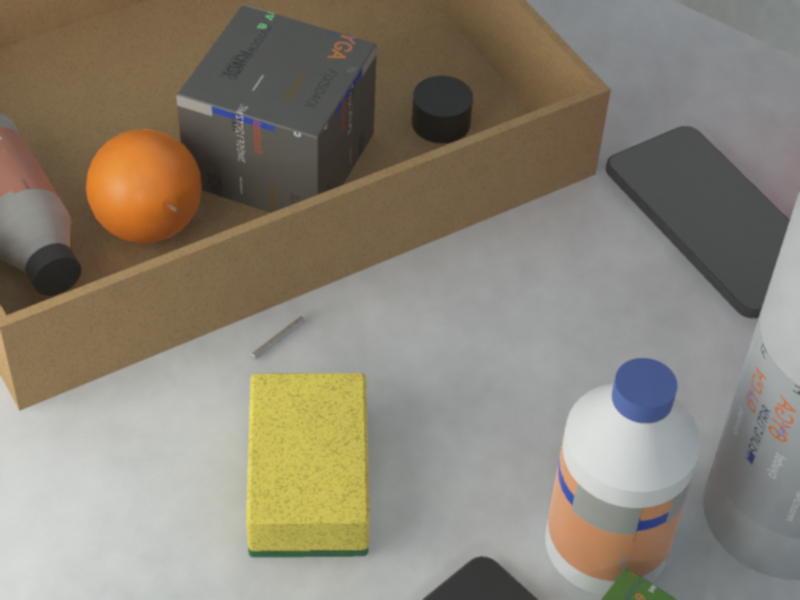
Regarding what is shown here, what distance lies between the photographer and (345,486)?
866mm

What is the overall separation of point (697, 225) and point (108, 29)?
431 millimetres

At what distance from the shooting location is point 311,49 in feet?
3.348

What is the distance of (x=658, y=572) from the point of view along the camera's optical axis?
0.874m

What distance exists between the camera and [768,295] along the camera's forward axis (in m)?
0.779

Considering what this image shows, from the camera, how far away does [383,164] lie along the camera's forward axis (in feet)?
3.508

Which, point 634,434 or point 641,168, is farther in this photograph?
point 641,168

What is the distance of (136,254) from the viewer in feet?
3.316

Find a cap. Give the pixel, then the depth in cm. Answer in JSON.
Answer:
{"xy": [442, 109], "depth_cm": 106.9}

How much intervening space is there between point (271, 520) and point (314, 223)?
191mm

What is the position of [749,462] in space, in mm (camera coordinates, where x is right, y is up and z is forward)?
(178, -83, 833)

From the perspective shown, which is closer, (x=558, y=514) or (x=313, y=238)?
(x=558, y=514)

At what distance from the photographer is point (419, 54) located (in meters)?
1.140

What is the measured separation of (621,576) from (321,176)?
12.52 inches

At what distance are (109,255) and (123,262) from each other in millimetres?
11

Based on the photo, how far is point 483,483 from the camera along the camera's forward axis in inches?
35.99

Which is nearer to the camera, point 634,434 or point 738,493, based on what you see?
point 634,434

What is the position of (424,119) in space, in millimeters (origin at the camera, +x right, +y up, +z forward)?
(16, 118, 1072)
